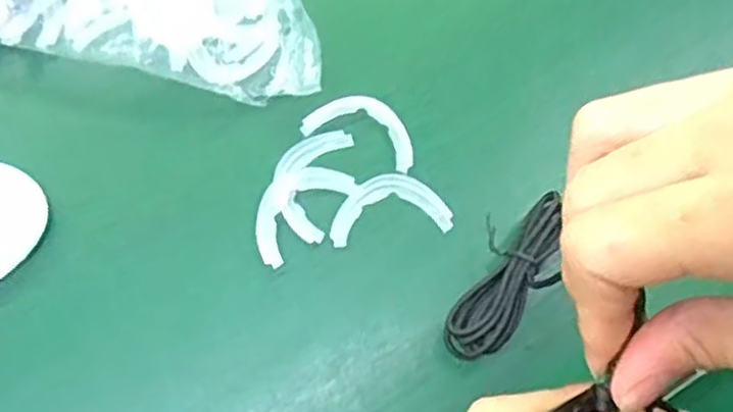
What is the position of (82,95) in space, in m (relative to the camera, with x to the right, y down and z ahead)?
(-0.162, -0.063, 0.432)

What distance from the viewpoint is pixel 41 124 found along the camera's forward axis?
0.425 meters

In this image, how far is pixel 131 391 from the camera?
1.218 ft

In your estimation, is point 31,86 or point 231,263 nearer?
point 231,263

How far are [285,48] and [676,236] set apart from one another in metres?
0.282

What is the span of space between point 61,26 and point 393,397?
0.276m

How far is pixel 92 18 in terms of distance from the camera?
431mm

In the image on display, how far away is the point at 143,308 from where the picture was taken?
384 mm

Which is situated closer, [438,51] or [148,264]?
[148,264]

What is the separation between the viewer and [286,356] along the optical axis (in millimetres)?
379

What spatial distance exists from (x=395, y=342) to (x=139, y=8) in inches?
9.29

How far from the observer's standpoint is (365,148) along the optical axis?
413mm

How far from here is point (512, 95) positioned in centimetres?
42.6

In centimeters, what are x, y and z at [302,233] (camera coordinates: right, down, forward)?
(-3.4, 1.4, 39.7)

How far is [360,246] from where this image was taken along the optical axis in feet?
1.309

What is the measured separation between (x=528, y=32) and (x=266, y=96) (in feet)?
0.513

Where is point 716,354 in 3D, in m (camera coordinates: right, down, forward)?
(0.088, 0.037, 0.190)

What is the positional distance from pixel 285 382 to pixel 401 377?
5.8 centimetres

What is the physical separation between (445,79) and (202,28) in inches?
5.51

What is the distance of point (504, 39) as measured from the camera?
0.439 metres

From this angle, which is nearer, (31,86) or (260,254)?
(260,254)
